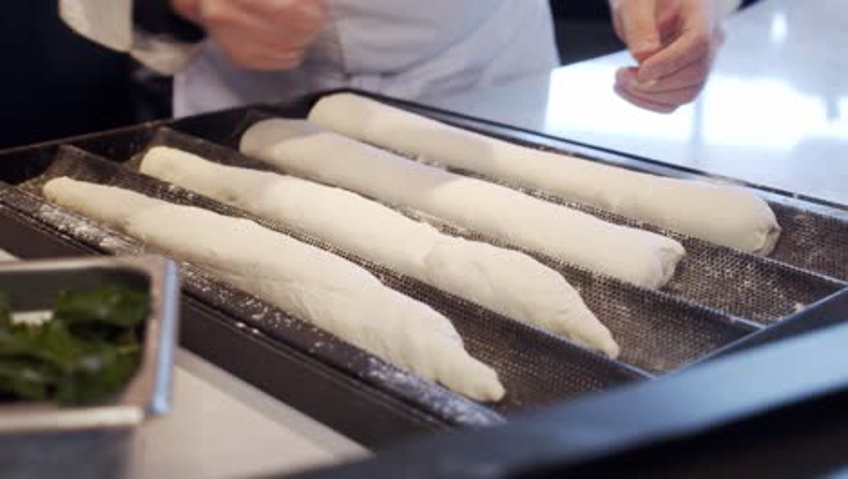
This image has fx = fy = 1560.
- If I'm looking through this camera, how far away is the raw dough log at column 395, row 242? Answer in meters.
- Around 1.27 m
